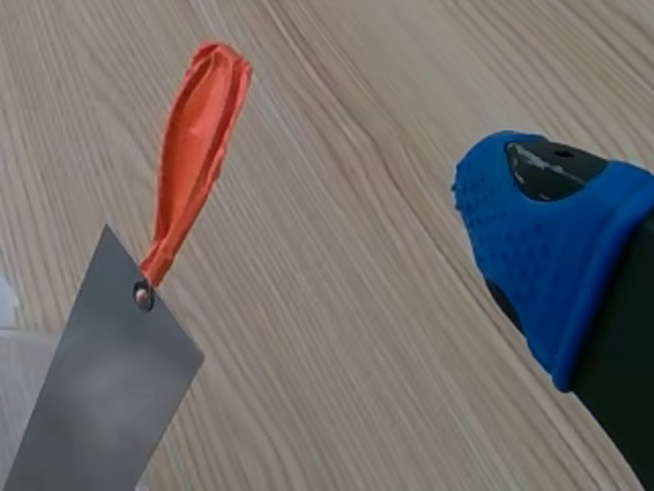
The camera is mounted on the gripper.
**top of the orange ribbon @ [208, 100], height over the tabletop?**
Its top is 16.8 centimetres up.

